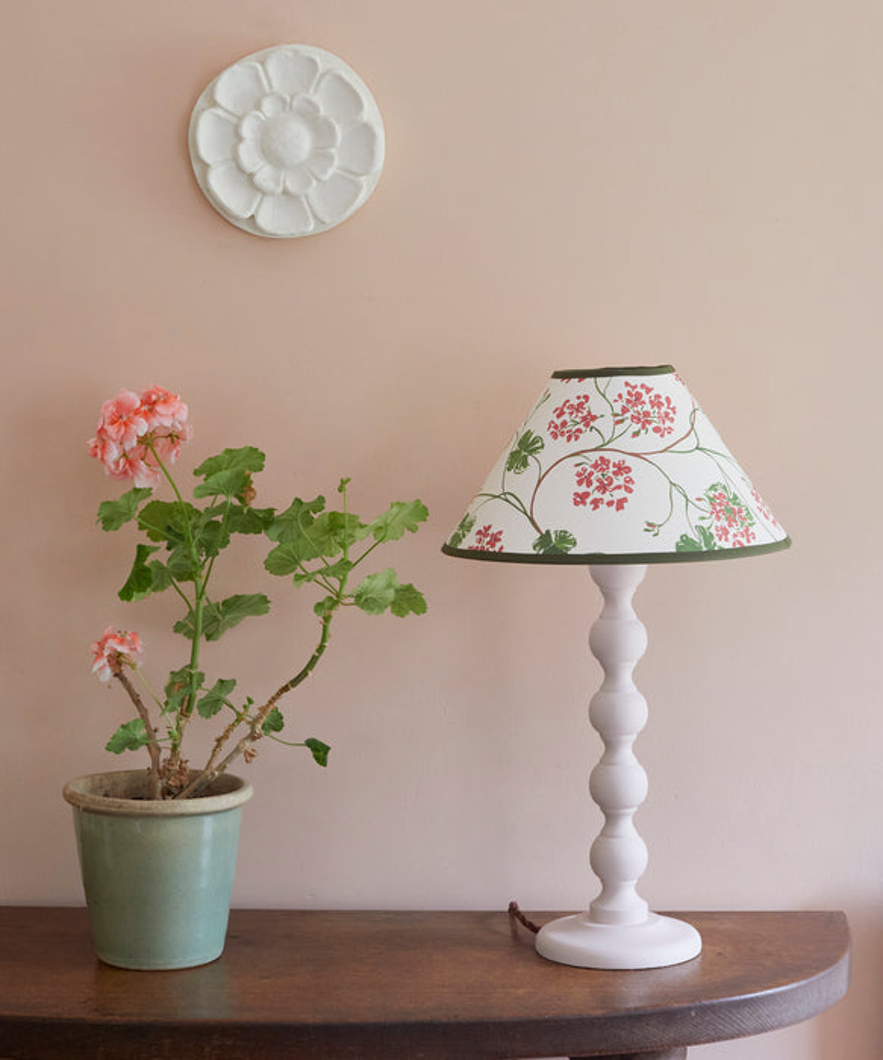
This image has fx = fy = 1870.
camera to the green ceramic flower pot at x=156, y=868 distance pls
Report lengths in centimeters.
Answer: Looking through the camera, the green ceramic flower pot at x=156, y=868 is about 160.6 centimeters away.
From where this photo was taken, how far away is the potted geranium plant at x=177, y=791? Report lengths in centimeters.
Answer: Relative to the camera, the potted geranium plant at x=177, y=791 sits at a depth of 167.5 centimeters.
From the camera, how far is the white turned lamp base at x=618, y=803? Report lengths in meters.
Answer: The camera sees the white turned lamp base at x=618, y=803 at a depth of 1.667 meters.
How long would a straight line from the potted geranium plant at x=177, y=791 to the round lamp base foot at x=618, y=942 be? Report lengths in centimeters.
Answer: A straight line from the potted geranium plant at x=177, y=791 to the round lamp base foot at x=618, y=942 would be 41.2 centimeters long.
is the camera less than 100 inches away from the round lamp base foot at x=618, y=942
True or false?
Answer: true
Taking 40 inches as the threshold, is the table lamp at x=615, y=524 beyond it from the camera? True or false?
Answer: true
